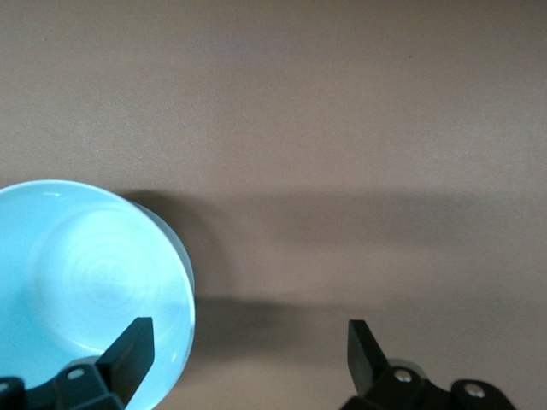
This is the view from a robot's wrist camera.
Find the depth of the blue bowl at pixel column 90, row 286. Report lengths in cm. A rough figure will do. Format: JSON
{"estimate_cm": 18}
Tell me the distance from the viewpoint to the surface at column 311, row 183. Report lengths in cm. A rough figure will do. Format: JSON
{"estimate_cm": 19}
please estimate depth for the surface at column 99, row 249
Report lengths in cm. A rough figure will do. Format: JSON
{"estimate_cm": 18}
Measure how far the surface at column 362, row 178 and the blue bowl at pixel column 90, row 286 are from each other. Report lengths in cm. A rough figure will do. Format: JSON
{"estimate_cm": 16}
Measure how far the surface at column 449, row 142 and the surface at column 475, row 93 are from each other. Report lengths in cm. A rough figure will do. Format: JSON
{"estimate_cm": 3}
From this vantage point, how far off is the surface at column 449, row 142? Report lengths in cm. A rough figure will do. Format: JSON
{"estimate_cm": 18}
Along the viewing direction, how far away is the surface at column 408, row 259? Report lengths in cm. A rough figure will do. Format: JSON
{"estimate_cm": 19}
